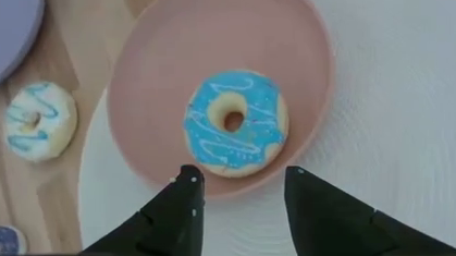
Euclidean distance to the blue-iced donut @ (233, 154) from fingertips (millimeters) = 145
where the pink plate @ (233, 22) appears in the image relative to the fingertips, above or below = above
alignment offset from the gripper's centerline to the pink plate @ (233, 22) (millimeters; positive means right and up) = (9, 26)
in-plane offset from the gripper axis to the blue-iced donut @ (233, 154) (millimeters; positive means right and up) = (5, -57)
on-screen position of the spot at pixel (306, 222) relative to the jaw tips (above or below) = below
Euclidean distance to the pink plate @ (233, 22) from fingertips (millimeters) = 230
